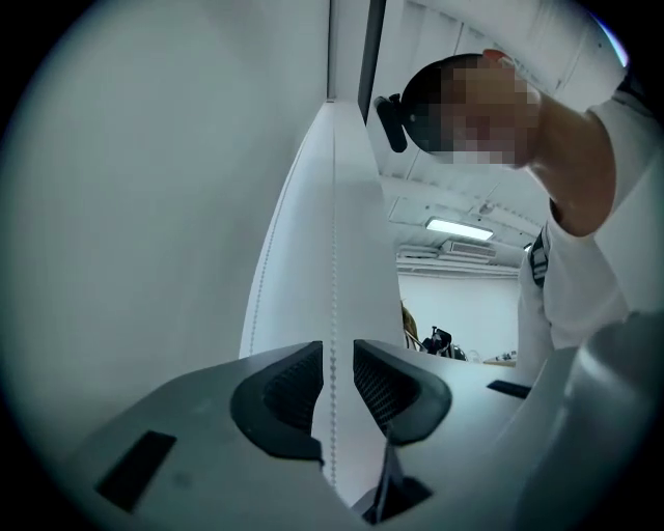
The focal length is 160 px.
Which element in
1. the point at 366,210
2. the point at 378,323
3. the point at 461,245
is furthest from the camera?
the point at 461,245

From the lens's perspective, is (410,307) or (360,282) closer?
(360,282)

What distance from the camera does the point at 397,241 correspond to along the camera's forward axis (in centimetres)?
252.0

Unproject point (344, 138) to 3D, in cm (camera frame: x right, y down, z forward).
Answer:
(3.6, -39.8, 41.1)

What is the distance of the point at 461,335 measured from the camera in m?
2.248

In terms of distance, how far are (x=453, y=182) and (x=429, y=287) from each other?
1892 millimetres

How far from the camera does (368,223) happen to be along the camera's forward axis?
0.868 feet

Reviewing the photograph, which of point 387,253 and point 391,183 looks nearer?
point 387,253

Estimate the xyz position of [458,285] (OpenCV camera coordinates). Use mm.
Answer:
(2480, 404, 2633)

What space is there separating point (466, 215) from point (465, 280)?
1605 mm

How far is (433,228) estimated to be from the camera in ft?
5.637

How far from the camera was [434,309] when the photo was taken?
2.473 m

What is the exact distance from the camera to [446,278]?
2705 mm

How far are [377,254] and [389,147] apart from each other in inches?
60.06

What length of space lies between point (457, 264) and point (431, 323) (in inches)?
45.48

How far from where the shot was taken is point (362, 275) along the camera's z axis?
8.78 inches

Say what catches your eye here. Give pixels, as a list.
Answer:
- chain (334,302)

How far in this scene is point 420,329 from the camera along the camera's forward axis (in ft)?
7.713
